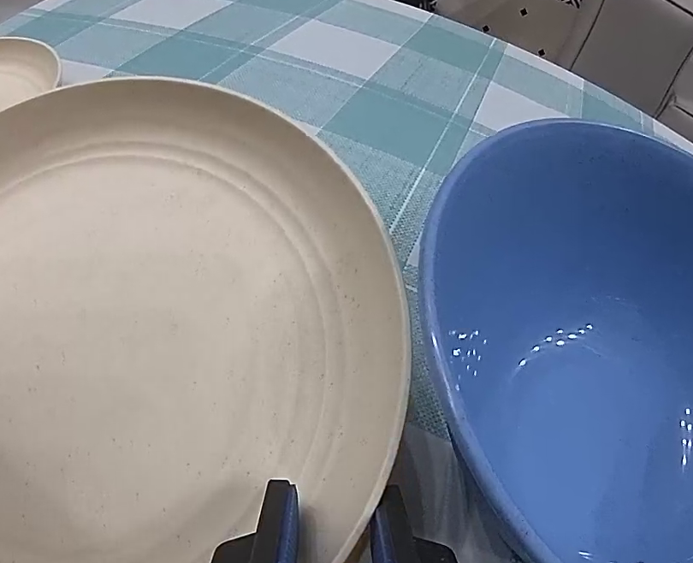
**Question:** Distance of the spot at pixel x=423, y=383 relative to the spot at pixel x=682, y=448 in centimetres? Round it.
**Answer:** 11 centimeters

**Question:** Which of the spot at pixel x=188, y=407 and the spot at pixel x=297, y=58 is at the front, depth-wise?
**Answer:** the spot at pixel x=188, y=407

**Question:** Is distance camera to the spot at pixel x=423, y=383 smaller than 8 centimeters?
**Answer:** no

